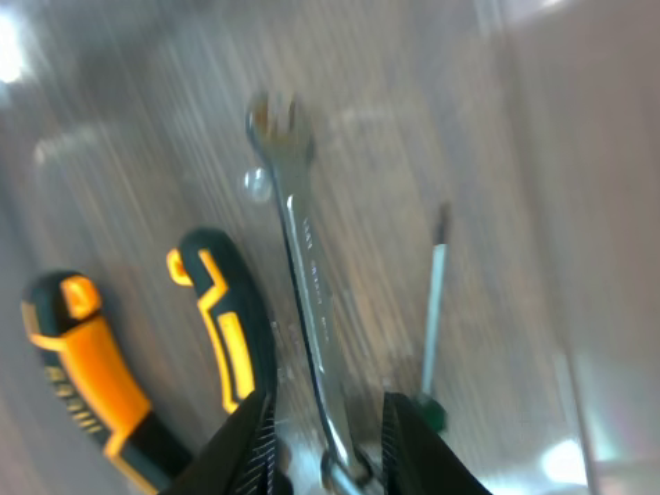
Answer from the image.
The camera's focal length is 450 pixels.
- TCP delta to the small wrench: 1.6 centimetres to the left, 4.6 centimetres up and 7.3 centimetres forward
